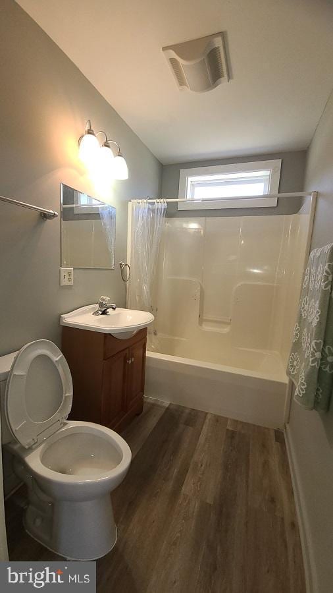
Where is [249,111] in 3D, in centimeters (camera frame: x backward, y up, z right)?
(-183, 144, 64)

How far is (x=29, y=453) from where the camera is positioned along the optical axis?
1.01 meters

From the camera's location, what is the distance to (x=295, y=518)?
47.6 inches

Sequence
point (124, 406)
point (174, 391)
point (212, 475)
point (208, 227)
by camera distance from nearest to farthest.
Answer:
point (212, 475) < point (124, 406) < point (174, 391) < point (208, 227)

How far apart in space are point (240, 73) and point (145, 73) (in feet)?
1.99

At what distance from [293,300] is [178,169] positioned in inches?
78.5

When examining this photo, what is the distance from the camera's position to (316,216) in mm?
1670

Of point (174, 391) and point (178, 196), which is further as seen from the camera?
point (178, 196)

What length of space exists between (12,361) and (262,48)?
7.04 ft

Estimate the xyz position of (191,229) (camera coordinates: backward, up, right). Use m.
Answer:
(-2.71, 0.77, 0.29)

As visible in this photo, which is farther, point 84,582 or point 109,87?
point 109,87

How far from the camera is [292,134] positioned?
2084 millimetres

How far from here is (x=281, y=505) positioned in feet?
4.18

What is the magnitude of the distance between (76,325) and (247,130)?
2.17m

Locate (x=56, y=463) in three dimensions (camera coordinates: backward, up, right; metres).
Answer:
(-1.11, -0.79, -0.52)

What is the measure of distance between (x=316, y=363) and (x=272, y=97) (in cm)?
184

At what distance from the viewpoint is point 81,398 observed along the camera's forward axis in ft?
5.03

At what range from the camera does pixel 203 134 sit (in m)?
2.19

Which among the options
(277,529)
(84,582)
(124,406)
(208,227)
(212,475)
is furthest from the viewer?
(208,227)

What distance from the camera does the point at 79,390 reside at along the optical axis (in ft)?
5.02

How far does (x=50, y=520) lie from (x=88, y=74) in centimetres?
253

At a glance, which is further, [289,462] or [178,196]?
[178,196]

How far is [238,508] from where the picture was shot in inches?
48.7
